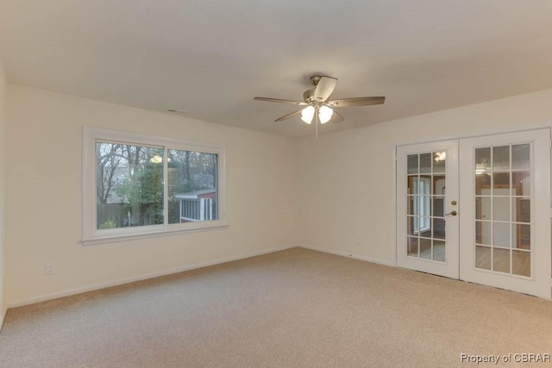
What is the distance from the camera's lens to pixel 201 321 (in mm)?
2605

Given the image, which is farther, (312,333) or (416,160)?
(416,160)

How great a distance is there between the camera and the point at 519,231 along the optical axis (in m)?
3.32

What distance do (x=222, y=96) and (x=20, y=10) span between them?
6.04ft

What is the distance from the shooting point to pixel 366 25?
192 centimetres

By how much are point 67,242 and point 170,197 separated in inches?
53.4

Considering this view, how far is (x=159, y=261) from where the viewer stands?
3.96 m

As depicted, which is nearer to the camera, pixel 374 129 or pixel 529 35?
pixel 529 35

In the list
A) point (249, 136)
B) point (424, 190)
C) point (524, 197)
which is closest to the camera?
point (524, 197)

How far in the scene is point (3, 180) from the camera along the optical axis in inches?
108

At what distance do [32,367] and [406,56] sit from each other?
3.73m

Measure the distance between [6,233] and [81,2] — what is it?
8.45 feet

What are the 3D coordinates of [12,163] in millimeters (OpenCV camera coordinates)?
(-2779, -218, 2908)

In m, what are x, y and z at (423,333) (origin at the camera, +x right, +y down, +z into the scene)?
(1.27, 1.29, 2.37)

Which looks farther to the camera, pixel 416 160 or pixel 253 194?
pixel 253 194

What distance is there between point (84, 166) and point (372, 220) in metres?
4.25

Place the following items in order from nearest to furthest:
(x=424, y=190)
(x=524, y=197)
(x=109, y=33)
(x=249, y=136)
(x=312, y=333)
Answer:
(x=109, y=33)
(x=312, y=333)
(x=524, y=197)
(x=424, y=190)
(x=249, y=136)

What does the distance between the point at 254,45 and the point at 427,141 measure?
307 centimetres

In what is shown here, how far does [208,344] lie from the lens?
2229 millimetres

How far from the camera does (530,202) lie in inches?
128

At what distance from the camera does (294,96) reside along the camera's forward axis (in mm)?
3256

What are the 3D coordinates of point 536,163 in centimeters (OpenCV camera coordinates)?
(301, -24, 319)

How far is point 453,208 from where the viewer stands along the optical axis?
3.83 m
